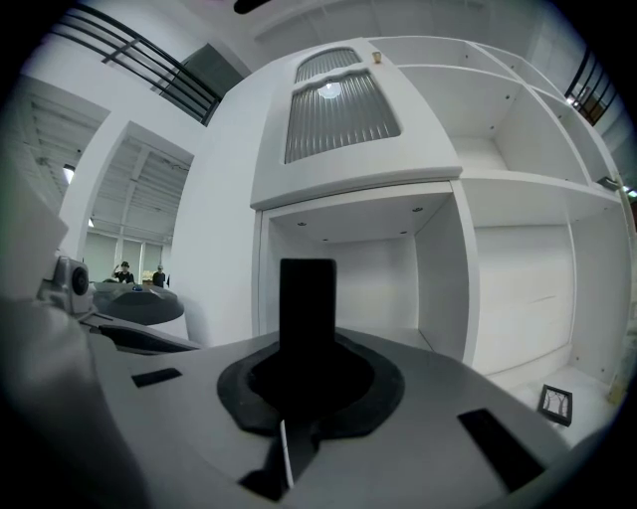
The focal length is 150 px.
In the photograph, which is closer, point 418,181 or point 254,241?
point 418,181

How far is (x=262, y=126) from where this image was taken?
73.2 centimetres

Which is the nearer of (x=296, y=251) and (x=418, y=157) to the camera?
(x=418, y=157)

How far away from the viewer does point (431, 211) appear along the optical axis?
19.2cm

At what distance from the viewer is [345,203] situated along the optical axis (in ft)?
0.61

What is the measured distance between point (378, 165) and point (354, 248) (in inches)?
10.50

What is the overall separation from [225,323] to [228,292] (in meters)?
0.15

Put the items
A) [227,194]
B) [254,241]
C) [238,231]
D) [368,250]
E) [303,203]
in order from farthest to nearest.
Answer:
[227,194] → [238,231] → [368,250] → [254,241] → [303,203]

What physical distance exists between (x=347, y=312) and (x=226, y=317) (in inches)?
22.08

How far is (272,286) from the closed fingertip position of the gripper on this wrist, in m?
0.13

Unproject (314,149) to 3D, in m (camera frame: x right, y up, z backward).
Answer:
(-0.006, 0.154, -0.199)

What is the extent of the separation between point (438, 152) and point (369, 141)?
8.6cm

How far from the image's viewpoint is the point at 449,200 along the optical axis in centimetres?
14.6

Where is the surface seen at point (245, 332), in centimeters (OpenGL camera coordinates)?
(-30.2, -33.2, -54.4)

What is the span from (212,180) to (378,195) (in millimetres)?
1127

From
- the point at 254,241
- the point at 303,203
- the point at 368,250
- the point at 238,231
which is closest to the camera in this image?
the point at 303,203

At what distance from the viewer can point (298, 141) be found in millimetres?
215

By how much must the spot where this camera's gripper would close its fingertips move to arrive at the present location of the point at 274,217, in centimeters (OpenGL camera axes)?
(-6.2, 10.8, -12.0)

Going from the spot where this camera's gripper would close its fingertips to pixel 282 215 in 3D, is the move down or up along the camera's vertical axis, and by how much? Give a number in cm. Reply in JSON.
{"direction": "up", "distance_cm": 11.0}

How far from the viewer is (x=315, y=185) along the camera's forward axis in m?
0.18

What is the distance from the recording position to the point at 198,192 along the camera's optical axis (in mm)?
910

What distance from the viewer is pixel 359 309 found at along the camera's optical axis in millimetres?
376

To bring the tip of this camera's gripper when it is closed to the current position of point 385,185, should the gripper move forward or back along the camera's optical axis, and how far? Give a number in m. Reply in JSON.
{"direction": "forward", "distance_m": 0.061}

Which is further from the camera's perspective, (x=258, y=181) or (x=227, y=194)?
(x=227, y=194)

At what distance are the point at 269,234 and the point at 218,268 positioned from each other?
61.2 centimetres

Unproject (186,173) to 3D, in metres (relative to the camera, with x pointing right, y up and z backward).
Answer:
(-1.338, 0.805, -1.127)

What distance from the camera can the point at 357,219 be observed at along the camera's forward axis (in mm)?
240
